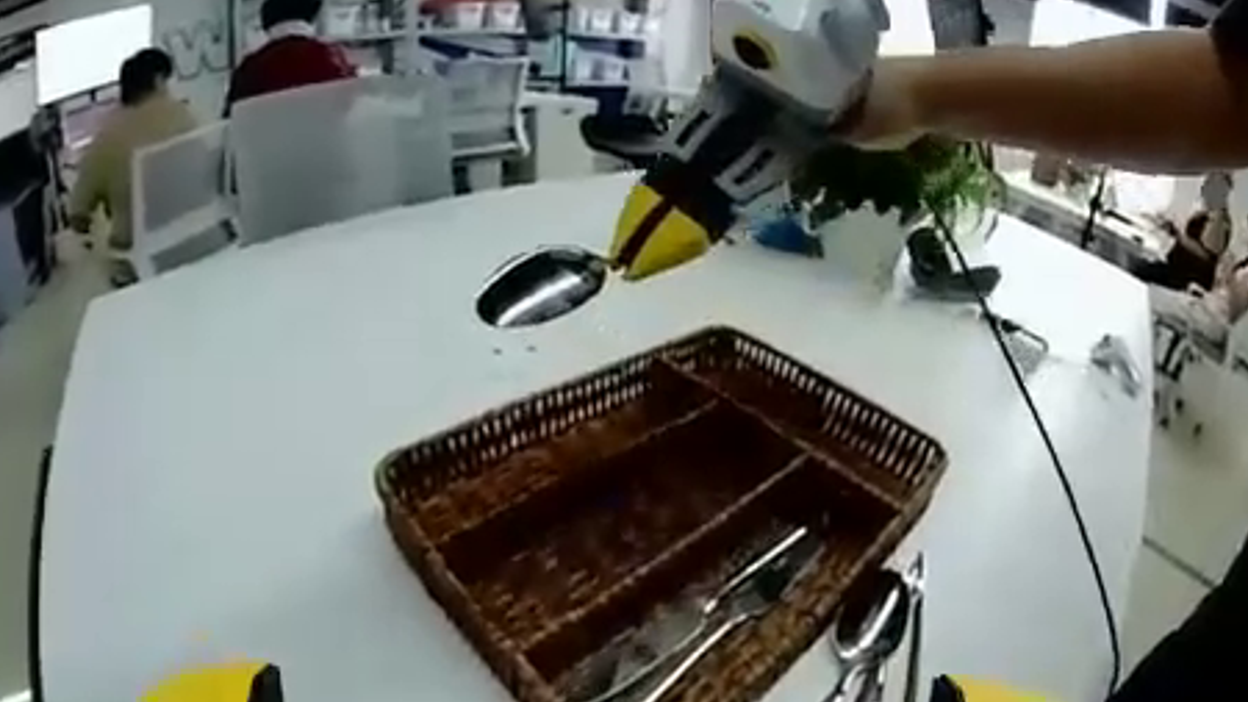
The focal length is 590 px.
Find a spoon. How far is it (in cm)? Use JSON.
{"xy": [539, 287], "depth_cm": 27.4}
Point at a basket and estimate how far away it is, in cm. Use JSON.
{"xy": [522, 606], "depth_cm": 32.6}
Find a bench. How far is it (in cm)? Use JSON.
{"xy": [248, 481], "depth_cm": 39.1}
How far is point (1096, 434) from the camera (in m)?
0.533
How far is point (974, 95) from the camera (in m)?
0.241
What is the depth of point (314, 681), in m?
0.269
